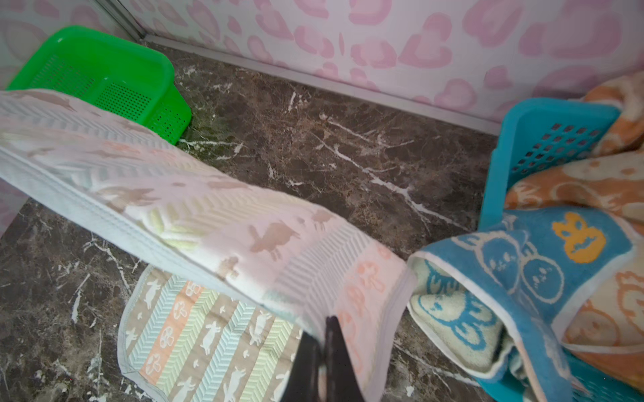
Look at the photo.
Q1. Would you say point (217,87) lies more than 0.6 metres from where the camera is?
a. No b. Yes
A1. a

